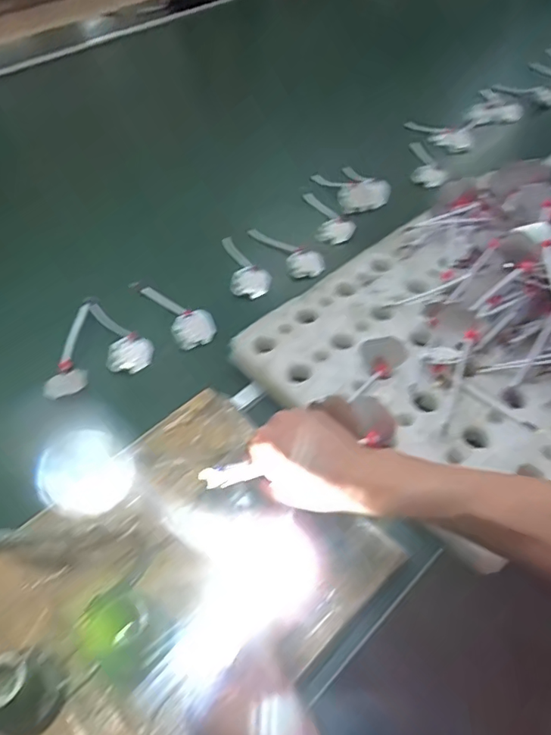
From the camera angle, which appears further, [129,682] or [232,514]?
[232,514]

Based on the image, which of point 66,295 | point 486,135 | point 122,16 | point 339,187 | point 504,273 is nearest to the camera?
point 504,273

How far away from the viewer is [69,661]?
42.0 centimetres

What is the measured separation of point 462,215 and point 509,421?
326 mm

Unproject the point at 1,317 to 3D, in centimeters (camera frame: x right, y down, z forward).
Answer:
(-61.3, -11.2, 116.5)

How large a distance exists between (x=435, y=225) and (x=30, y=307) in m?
0.91

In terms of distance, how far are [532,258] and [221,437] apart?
0.40 metres

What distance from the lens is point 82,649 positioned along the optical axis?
1.391 feet

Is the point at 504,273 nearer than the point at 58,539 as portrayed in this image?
No

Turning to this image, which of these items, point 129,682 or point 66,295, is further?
point 66,295

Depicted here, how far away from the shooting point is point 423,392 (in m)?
0.56

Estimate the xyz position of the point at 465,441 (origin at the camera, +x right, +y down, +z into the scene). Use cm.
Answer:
(19.1, 7.4, 52.4)

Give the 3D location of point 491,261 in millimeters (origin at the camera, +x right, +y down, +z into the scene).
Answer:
(253, -125, 611)

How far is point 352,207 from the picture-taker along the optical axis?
85.7 centimetres

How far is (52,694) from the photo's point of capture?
1.323 feet

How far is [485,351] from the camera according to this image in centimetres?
59.2

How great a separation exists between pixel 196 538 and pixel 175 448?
103 millimetres

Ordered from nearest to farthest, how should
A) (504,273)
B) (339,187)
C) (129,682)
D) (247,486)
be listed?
(129,682) → (247,486) → (504,273) → (339,187)

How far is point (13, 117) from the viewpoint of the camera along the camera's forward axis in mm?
1657

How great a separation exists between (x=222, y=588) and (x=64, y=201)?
1.02 metres

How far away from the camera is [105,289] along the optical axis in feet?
4.12

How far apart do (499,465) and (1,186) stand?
44.28 inches

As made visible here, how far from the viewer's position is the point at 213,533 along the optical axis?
494mm
